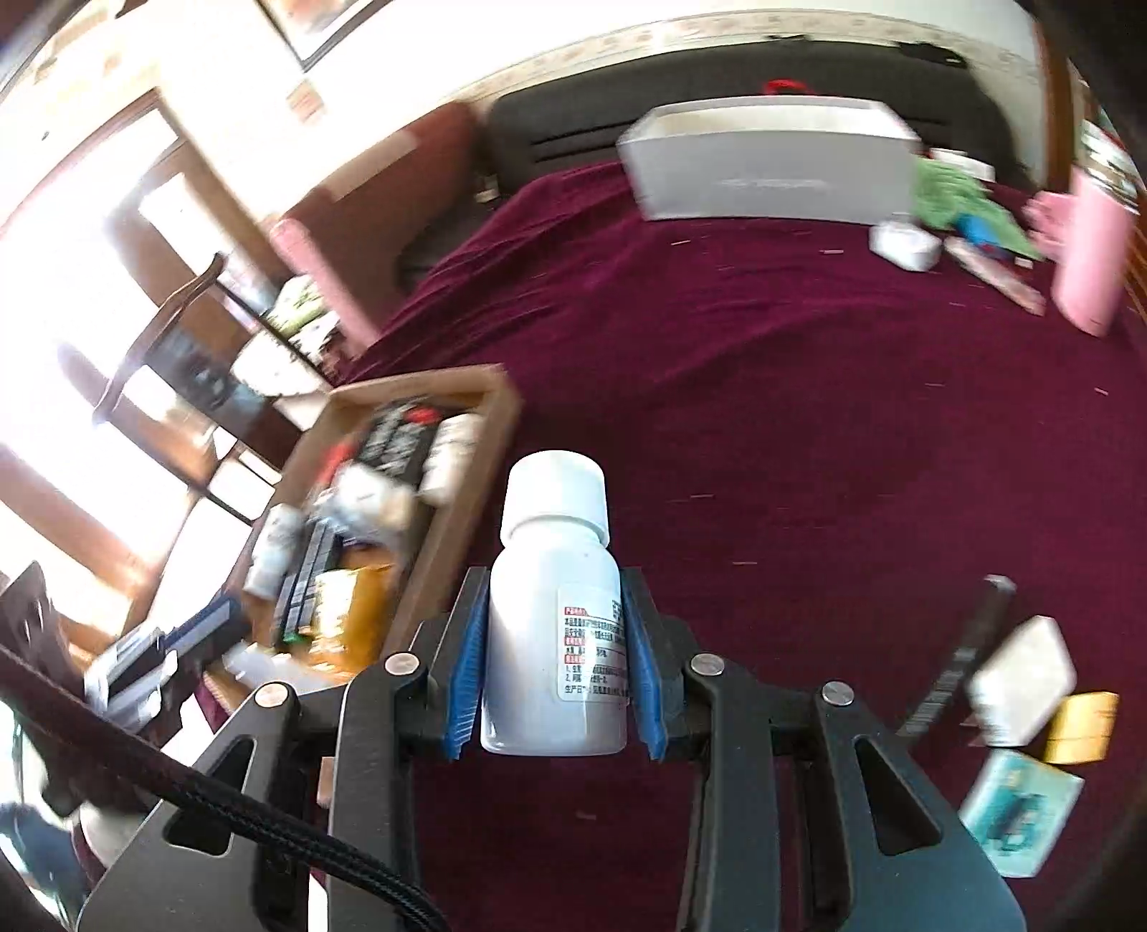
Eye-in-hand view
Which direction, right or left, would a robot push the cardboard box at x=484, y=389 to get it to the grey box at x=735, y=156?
right

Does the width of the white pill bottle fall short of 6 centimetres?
yes

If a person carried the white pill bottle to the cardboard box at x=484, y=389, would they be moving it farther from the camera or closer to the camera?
farther

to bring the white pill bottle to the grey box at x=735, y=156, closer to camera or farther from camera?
farther

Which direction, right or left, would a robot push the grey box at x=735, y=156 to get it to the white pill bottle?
left

